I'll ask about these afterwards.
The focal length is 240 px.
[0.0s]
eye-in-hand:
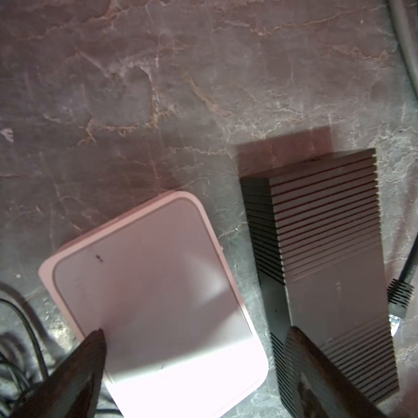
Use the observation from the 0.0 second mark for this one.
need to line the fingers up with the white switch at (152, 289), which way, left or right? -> Looks like left.
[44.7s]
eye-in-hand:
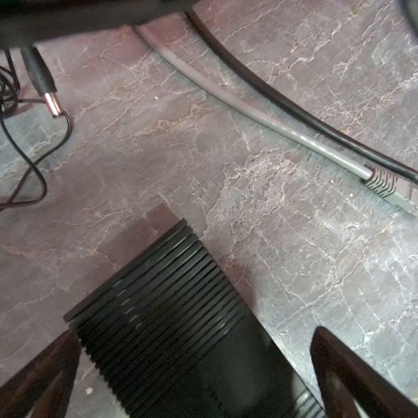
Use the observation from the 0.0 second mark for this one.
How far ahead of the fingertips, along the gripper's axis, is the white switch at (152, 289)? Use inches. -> Around 0.6 inches to go.
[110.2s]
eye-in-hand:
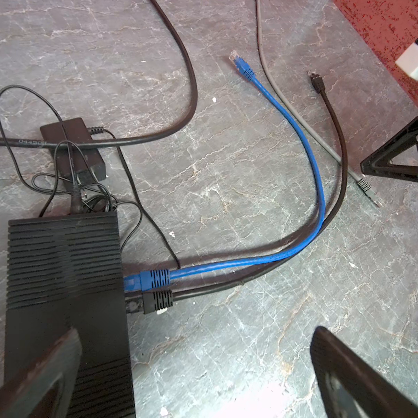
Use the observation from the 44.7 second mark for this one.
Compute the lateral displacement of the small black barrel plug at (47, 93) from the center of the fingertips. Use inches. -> 2.5 inches left or so.
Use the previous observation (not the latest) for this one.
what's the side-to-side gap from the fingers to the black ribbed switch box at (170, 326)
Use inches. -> Something like 0.4 inches left.
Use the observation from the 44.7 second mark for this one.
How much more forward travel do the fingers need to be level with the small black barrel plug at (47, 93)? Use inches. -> About 2.1 inches, forward only.
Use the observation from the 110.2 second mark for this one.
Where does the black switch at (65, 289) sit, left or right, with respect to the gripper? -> Left, judging by the image.
